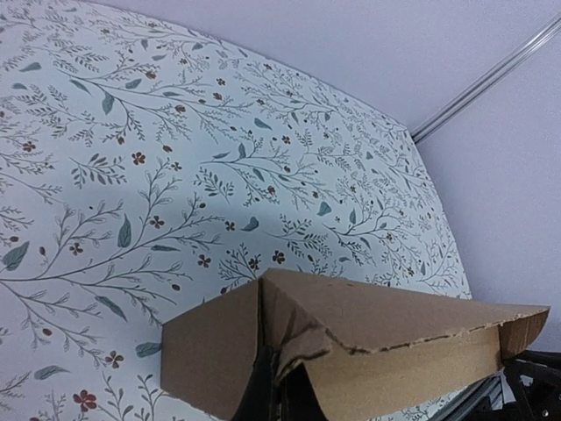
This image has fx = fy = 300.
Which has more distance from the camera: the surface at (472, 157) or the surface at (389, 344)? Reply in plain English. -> Checking the surface at (389, 344) against the surface at (472, 157), the farther from the camera turns out to be the surface at (472, 157).
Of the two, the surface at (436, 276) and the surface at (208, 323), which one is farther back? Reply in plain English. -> Between the surface at (208, 323) and the surface at (436, 276), the one that lies farther from the camera is the surface at (436, 276).
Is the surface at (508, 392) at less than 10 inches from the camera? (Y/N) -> N
